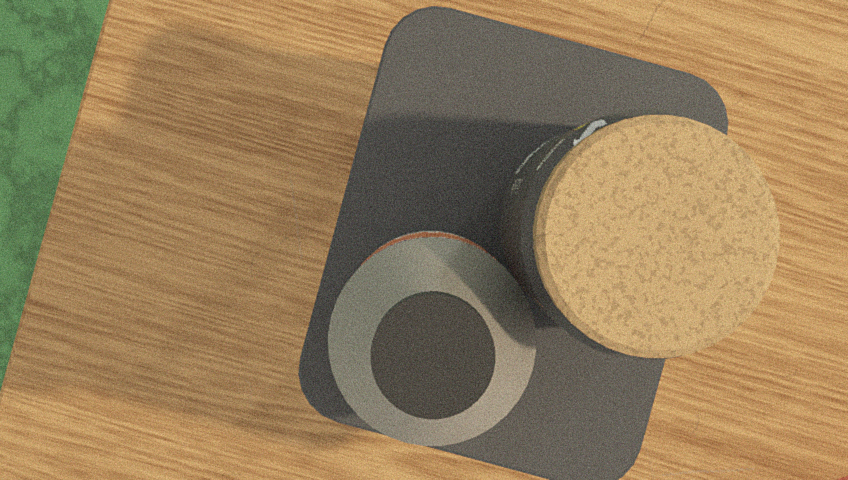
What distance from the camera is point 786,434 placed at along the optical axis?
728mm

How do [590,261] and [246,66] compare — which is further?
[246,66]

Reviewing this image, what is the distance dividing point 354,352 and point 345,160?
32.3cm

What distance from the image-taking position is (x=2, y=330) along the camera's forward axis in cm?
149.4

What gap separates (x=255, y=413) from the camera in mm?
728

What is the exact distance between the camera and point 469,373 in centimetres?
38.4

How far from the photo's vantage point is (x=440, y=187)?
0.506m

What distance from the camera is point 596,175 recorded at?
0.372 metres

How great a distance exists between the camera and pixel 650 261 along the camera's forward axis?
1.221 feet

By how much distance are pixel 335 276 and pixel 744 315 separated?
0.552ft

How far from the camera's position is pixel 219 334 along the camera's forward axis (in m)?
0.727

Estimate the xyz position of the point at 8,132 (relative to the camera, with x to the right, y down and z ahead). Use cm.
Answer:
(-38.5, -10.0, 148.9)

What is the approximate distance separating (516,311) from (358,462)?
1.078 ft

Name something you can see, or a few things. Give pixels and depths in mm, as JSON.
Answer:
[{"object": "bottle", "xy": [432, 339], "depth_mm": 384}]

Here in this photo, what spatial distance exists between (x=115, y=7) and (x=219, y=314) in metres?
0.146

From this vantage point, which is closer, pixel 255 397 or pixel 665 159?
pixel 665 159

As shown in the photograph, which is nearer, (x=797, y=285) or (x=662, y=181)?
(x=662, y=181)

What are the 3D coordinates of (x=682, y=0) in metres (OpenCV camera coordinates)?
(0.116, -0.108, 0.723)
